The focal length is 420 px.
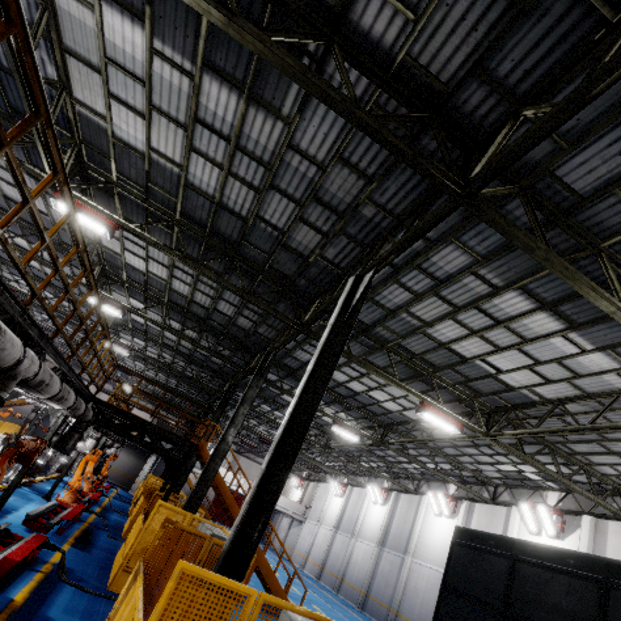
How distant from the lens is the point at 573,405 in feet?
39.7

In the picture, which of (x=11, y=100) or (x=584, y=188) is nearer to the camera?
(x=584, y=188)

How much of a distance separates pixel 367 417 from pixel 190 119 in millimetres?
16736

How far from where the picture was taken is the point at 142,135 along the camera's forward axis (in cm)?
1032

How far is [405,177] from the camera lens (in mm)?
7880

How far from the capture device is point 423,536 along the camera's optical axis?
25627 mm

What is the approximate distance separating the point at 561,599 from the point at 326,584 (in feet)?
102

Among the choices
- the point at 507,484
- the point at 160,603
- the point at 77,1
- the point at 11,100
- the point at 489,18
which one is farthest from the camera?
the point at 507,484

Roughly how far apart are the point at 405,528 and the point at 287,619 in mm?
26830

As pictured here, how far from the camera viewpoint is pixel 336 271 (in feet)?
38.0

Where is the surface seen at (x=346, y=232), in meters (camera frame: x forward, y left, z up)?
(9.99, -0.90, 1.84)

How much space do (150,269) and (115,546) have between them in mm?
10420

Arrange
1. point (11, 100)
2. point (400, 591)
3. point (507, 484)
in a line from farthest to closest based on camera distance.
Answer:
point (400, 591), point (507, 484), point (11, 100)

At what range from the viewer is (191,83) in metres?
8.32

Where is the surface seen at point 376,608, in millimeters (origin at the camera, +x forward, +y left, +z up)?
(26073, -4326, -19137)

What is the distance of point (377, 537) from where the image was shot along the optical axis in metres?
29.6

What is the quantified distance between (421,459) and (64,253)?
21.5 meters

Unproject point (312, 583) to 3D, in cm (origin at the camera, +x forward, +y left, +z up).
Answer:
(3141, -27, -2081)

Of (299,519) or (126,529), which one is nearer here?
(126,529)

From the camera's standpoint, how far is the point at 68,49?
9.01 metres

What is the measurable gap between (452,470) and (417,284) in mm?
17787

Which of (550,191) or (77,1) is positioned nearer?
(550,191)

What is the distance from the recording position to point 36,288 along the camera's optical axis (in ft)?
21.4
